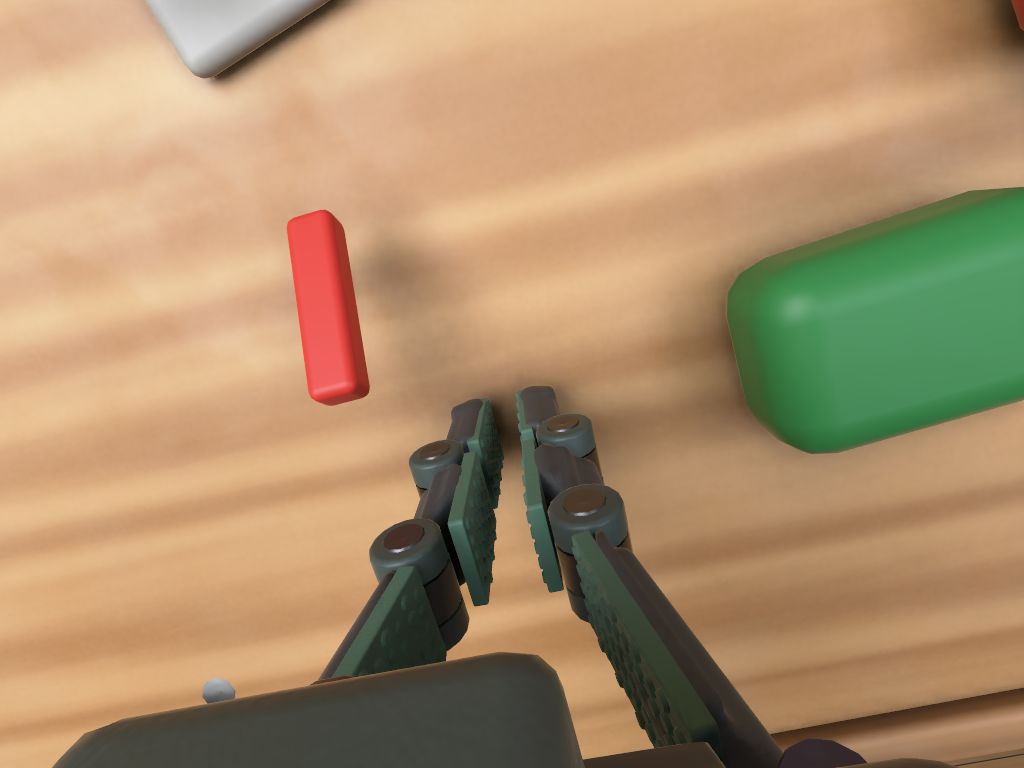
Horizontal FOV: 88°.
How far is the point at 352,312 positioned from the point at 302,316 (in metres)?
0.01

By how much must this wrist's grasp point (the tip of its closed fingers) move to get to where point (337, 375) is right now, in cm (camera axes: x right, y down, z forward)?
(-4.4, -2.3, -3.3)

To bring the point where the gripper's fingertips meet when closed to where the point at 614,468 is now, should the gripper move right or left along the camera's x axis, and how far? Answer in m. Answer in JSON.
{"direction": "right", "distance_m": 0.040}

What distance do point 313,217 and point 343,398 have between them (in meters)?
0.05

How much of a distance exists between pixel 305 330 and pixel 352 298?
0.02 meters

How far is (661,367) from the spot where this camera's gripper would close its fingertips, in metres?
0.06

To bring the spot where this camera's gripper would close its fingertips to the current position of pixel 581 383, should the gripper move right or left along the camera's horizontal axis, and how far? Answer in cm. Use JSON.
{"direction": "right", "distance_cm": 2.6}

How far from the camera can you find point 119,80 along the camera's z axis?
0.546 ft

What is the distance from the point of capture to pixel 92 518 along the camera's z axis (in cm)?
21.2

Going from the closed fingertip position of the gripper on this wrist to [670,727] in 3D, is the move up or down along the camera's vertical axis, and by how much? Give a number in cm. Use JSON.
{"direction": "down", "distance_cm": 2.4}

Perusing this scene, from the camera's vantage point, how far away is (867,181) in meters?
0.17

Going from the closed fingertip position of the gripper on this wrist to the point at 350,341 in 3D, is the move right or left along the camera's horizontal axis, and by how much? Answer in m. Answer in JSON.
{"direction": "left", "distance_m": 0.042}

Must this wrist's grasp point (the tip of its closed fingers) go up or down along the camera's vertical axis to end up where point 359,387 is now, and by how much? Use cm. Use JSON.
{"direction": "up", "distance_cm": 2.0}

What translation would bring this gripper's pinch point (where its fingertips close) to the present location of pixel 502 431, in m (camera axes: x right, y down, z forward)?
(-0.003, -0.003, 0.027)

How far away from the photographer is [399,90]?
0.543ft

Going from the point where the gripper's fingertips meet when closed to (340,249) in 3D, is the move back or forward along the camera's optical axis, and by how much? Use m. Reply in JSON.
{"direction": "back", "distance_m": 0.021}

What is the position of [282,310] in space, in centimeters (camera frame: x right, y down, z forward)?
(-8.0, -2.6, 18.6)

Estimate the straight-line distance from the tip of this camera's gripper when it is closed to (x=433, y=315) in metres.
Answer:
0.05

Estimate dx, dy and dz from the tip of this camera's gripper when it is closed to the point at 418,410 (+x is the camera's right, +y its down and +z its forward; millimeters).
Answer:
(-34, -11, 25)

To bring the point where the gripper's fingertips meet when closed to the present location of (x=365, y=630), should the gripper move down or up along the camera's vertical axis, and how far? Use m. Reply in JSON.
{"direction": "down", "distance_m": 0.021}
